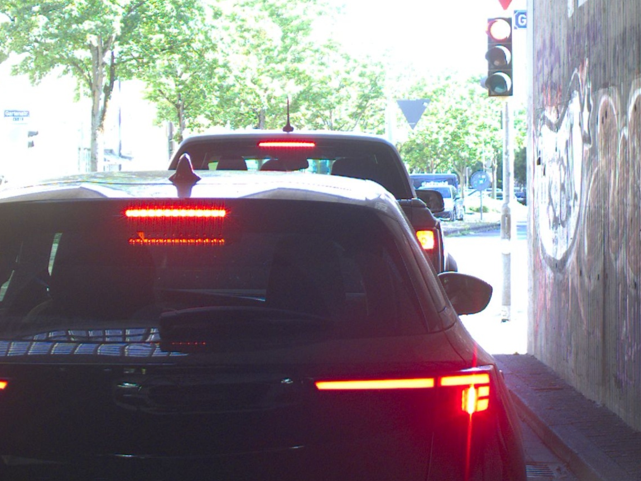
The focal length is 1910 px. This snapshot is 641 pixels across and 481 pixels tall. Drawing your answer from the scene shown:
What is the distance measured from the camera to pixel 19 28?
58515mm

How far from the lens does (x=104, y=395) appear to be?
14.0ft

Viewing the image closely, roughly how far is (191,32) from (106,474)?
5757 centimetres

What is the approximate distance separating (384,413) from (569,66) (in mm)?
10301

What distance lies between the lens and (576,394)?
1296 centimetres

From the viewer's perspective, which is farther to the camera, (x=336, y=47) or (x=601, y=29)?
(x=336, y=47)

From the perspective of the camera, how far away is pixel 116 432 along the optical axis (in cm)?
436

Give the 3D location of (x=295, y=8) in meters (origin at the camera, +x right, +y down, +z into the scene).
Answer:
(-1.00, -9.43, 78.03)

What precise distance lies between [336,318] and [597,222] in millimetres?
8308

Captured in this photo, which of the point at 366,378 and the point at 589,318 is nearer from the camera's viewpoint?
the point at 366,378

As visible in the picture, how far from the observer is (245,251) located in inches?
188

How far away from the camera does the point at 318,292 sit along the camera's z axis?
4.59 m

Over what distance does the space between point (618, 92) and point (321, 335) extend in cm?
767

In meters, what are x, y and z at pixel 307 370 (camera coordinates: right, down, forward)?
(-0.03, 0.29, 4.36)

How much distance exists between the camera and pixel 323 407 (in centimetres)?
432

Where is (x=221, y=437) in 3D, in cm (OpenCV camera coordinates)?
(-22, 44, 429)

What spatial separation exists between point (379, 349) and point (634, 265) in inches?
279

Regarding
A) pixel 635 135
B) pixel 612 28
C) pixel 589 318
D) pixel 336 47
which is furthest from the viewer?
pixel 336 47

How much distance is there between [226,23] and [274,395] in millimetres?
52912

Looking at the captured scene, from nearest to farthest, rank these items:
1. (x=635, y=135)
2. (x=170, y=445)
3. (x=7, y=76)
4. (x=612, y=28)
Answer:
(x=170, y=445), (x=635, y=135), (x=612, y=28), (x=7, y=76)

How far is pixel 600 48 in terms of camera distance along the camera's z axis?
12.7m

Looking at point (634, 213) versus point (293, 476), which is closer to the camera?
point (293, 476)

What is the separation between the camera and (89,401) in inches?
170
